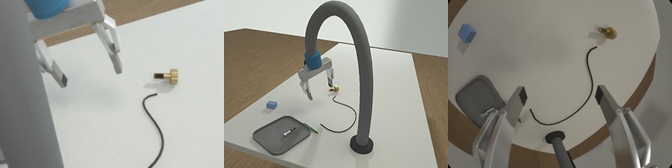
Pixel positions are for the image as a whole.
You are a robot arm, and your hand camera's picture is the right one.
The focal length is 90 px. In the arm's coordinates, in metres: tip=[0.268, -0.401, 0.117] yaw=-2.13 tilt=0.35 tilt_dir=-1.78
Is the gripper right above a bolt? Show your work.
Bolt: at (610, 32)
Going straight down, the gripper lands at: (548, 72)
Gap right in the picture ≈ 0.174 m
Gap up in the picture ≈ 0.112 m
Picture right, in the arm's axes = (cos(yaw), sin(yaw)) = (cos(-2.13), sin(-2.13)) = (-0.531, -0.848)
Picture up, in the arm's axes = (-sin(yaw), cos(yaw)) = (0.848, -0.531)
Move = gap right × picture right + gap up × picture up = 0.174 × (-0.531, -0.848) + 0.112 × (0.848, -0.531) = (0.003, -0.207) m
Target = tip + move = (0.268, -0.401) + (0.003, -0.207) = (0.271, -0.608) m
Distance to move = √(0.003² + (-0.207)²) = 0.207 m
Lined up (within 0.02 m)? 0.207 ≥ 0.02, so no
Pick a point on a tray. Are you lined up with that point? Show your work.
Tray: at (478, 99)
Going straight down, the gripper lands at: (548, 72)
Gap right in the picture ≈ -0.215 m
Gap up in the picture ≈ -0.041 m
Picture right, in the arm's axes = (cos(yaw), sin(yaw)) = (cos(-2.13), sin(-2.13)) = (-0.531, -0.848)
Picture up, in the arm's axes = (-sin(yaw), cos(yaw)) = (0.848, -0.531)
Move = gap right × picture right + gap up × picture up = -0.215 × (-0.531, -0.848) + (-0.041) × (0.848, -0.531) = (0.079, 0.204) m
Target = tip + move = (0.268, -0.401) + (0.079, 0.204) = (0.347, -0.197) m
Distance to move = √(0.079² + 0.204²) = 0.219 m
Lined up (within 0.02 m)? 0.219 ≥ 0.02, so no
